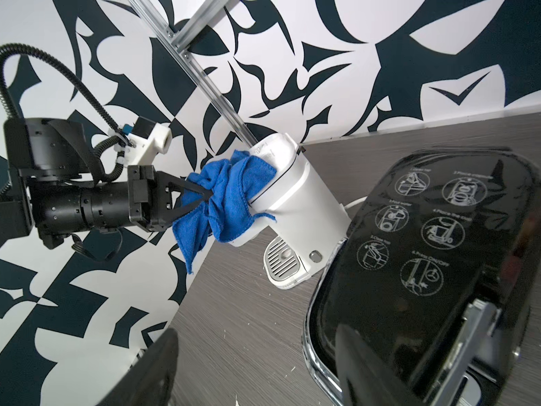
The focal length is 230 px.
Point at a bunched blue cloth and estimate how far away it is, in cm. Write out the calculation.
Position in the image: (229, 187)
Edges: (174, 234), (276, 170)
Size in the image = √((276 - 174)² + (234 - 170)²) = 120 px
Real size ≈ 16.7 cm
Distance = focal length · real size / size in the image = 230 · 16.7 / 120 = 32.0 cm
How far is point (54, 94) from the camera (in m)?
0.51
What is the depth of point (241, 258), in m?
0.62
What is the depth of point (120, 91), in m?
0.59
